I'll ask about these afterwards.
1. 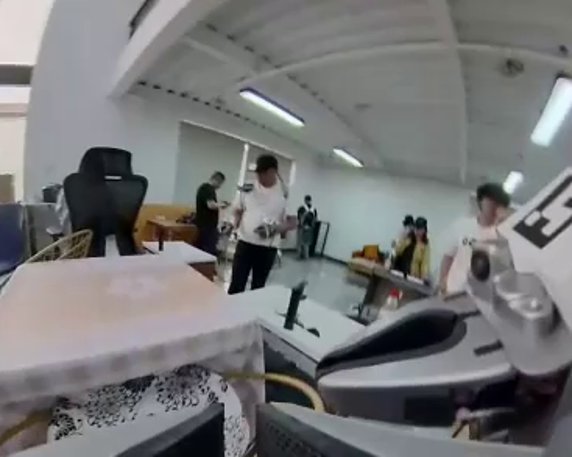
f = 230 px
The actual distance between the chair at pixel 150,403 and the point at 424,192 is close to six hundred fifty-nine centimetres.
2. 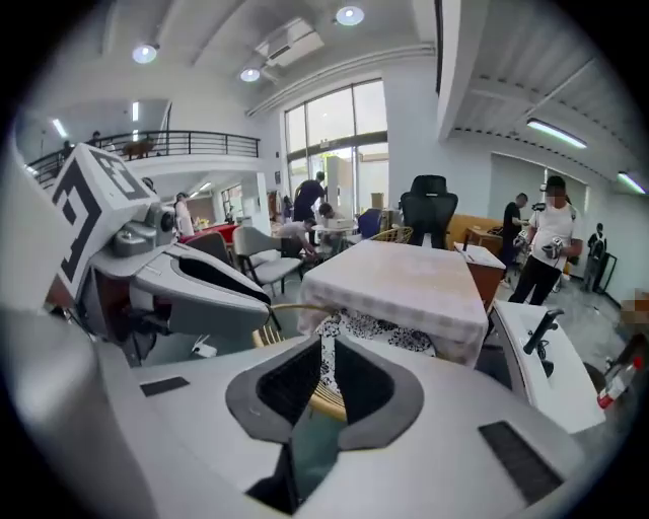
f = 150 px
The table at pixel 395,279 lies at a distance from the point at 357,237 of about one hundred sixty-eight centimetres.
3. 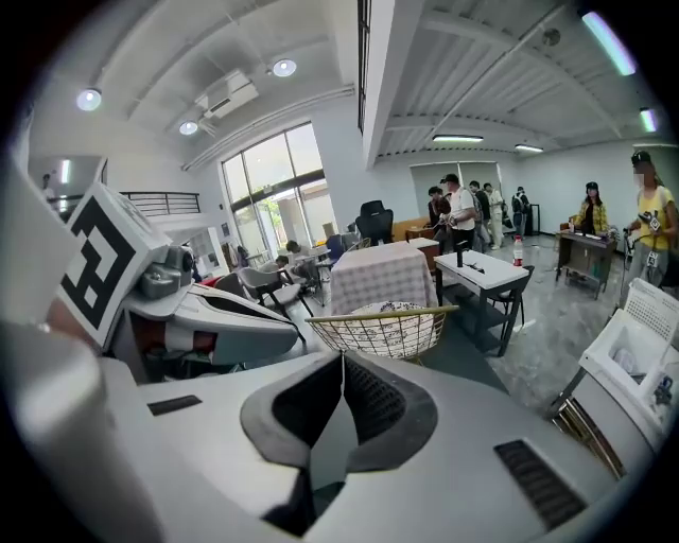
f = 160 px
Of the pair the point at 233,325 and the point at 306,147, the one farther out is the point at 306,147.
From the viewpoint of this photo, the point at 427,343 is forty-nine centimetres away.
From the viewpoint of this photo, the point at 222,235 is four hundred seventy-eight centimetres away.
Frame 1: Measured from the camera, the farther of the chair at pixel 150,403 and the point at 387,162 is the point at 387,162.
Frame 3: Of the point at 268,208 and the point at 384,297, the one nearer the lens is the point at 384,297.
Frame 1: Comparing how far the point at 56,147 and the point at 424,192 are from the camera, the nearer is the point at 56,147.
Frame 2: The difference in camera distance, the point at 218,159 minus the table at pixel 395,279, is three hundred nine centimetres.
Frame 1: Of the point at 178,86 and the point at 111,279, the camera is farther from the point at 178,86.
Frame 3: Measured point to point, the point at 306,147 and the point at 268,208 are two hundred twenty-six centimetres apart.
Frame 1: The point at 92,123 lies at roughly two hundred eighty-one centimetres from the camera.
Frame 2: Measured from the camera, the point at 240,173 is four hundred sixty centimetres away.
